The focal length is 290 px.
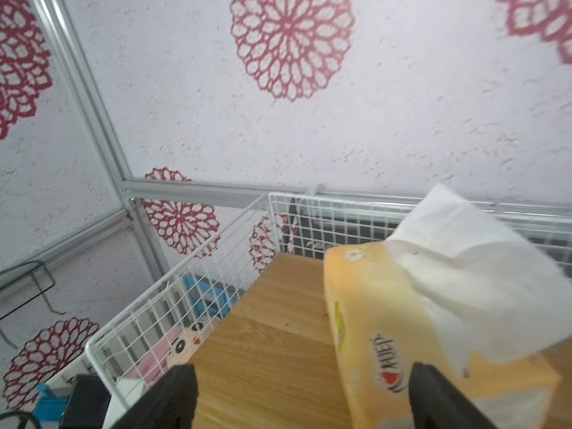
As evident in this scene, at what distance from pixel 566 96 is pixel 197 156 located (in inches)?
20.45

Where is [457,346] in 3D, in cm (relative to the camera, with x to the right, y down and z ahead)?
(8.9, 6.3, 14.3)

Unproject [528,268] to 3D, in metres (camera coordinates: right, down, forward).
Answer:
(0.144, 0.030, 0.163)

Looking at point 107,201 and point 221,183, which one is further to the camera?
point 107,201

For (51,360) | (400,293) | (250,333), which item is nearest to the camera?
(400,293)

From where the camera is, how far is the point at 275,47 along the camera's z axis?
39.0 cm

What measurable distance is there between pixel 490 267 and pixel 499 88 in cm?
23.0

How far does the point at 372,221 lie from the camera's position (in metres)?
0.40

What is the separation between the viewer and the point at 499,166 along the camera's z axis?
33.5 cm

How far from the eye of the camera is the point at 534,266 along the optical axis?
0.16 m

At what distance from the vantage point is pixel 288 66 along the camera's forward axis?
394mm

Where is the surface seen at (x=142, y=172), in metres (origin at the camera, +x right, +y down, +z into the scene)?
(-0.299, -0.081, 0.628)

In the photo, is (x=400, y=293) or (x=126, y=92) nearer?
(x=400, y=293)

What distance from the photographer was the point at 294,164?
1.507ft

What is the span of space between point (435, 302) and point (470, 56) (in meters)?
0.27

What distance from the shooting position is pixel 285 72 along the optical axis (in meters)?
0.40

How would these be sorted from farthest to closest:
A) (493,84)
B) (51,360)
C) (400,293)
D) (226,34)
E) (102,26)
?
(51,360) > (102,26) > (226,34) > (493,84) > (400,293)

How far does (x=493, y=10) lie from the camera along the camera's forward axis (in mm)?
278

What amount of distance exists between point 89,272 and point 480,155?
0.72 m

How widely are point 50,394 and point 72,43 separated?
0.56 m

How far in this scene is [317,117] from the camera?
0.41 metres

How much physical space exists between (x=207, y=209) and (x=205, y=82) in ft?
0.75

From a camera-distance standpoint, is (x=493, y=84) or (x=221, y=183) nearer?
(x=493, y=84)
